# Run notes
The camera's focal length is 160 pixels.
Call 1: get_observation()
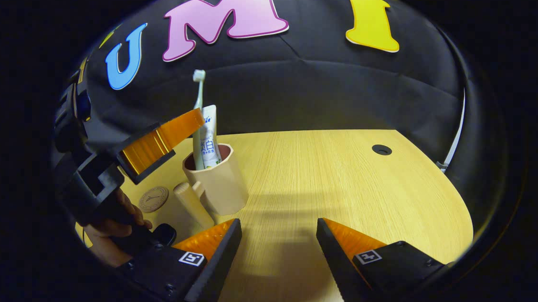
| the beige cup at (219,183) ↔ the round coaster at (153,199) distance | 0.231 meters |
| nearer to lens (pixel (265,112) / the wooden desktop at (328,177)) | The wooden desktop at (328,177) |
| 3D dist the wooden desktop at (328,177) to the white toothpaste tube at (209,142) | 0.208 meters |
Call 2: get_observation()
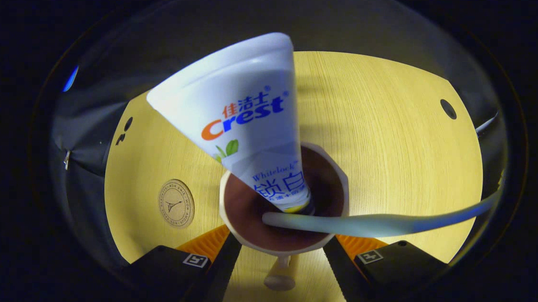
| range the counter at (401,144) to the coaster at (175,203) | 0.353 meters |
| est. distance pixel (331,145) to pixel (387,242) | 0.171 meters |
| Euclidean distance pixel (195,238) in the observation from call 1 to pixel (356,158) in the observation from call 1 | 0.324 meters |
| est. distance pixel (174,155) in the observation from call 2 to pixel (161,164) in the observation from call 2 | 0.042 meters |
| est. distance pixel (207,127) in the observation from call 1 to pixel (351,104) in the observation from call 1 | 0.377 meters |
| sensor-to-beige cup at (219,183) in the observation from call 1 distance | 0.177 meters |
